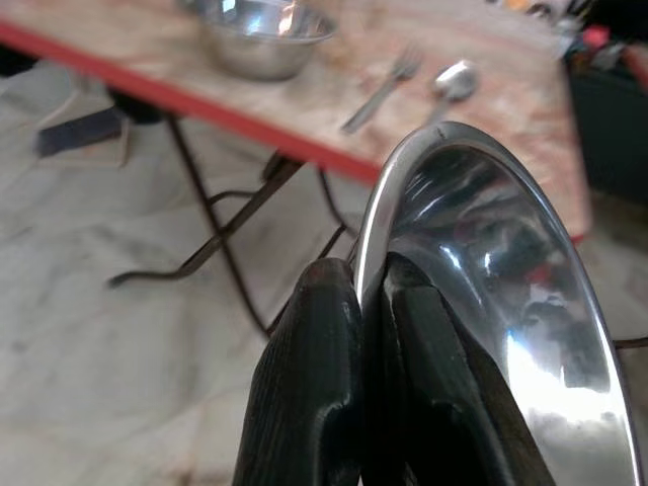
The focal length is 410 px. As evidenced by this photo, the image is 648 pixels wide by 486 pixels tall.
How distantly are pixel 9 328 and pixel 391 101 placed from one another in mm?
999

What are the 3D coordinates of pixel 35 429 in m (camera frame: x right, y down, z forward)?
(-0.563, 0.362, 0.791)

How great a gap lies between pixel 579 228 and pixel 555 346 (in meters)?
0.087

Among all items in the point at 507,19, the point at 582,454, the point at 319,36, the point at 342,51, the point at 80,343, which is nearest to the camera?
the point at 582,454

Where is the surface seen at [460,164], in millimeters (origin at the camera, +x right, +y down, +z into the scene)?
(50, -30, 152)

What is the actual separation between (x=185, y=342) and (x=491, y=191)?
3.037 feet

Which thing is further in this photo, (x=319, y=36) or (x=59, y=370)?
(x=59, y=370)

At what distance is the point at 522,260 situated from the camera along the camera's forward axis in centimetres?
19.3

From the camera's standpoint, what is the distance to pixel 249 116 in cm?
29.2

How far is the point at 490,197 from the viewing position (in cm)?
17.5

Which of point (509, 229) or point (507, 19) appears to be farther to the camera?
point (507, 19)

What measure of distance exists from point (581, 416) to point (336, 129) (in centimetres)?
22.8

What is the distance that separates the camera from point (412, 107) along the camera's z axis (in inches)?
14.08

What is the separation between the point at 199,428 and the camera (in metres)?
0.836

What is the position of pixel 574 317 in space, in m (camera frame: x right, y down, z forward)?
(0.118, 0.035, 0.192)

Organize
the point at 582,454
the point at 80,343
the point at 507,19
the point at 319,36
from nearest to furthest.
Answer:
1. the point at 582,454
2. the point at 319,36
3. the point at 507,19
4. the point at 80,343

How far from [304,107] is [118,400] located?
0.800m

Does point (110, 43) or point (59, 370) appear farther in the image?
point (59, 370)

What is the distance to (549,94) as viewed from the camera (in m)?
0.463

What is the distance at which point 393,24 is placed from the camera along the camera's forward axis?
568 millimetres

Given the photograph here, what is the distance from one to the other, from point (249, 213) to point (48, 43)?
44.3 cm

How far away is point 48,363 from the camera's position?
0.873 m

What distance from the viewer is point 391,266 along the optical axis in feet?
0.287
